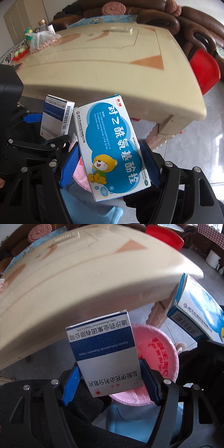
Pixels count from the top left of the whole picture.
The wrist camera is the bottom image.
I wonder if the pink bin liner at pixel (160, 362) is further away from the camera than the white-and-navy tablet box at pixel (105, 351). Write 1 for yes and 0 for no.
1
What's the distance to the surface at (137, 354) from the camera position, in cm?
Approximately 10.0 cm.
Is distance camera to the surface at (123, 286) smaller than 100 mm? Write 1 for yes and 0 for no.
0
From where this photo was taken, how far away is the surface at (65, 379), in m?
Somewhere near 0.079 m.
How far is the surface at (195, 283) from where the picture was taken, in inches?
Its depth is about 3.0 in.
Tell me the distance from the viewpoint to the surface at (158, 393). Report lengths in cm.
About 6.5 cm from the camera.
